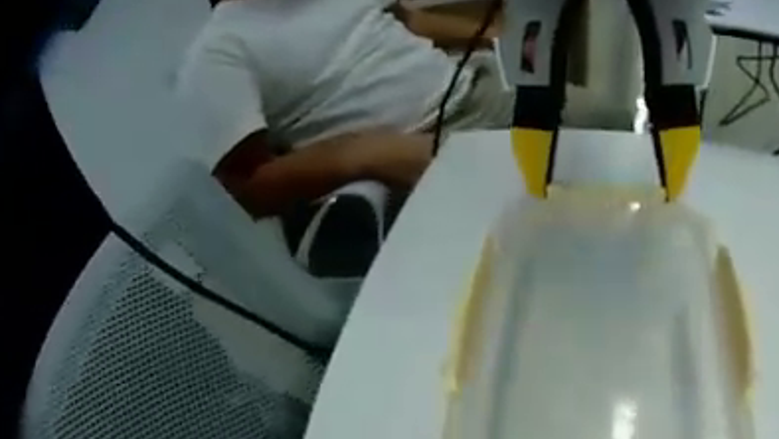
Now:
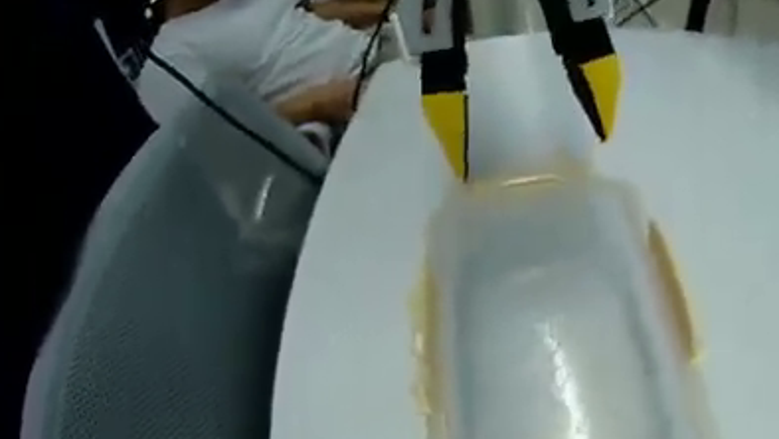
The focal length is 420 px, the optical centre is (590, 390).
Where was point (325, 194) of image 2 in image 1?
[327, 393]
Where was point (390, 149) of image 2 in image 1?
[425, 341]
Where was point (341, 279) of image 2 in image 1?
out of view
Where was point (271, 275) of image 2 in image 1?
out of view
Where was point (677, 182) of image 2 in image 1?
out of view
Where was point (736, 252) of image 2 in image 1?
out of view
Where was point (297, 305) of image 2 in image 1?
out of view
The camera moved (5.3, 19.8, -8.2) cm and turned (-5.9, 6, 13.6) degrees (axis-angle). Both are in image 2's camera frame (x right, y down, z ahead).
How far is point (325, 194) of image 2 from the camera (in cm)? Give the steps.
In image 1: (327, 393)
Lens distortion: too large to triangulate
Depth ~ 29.2 cm
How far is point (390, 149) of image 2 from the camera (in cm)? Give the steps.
In image 1: (425, 341)
Lens distortion: too large to triangulate
Depth ~ 31.0 cm
